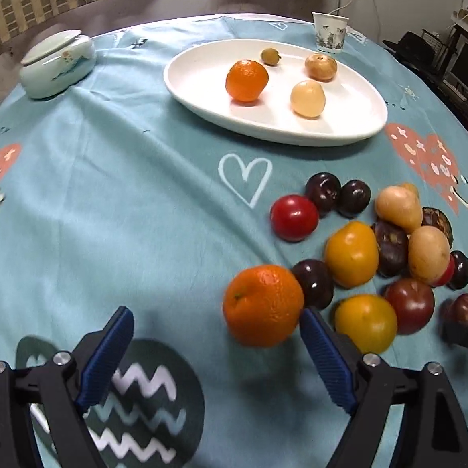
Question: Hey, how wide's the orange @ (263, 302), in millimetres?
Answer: Somewhere near 41 millimetres.

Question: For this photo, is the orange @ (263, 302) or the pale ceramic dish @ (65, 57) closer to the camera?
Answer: The orange is the nearer one.

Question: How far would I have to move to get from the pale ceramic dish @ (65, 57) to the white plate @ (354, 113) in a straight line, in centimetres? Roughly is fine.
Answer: I get 39 centimetres.

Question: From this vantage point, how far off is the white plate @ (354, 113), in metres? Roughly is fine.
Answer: Somewhere near 0.22 metres.

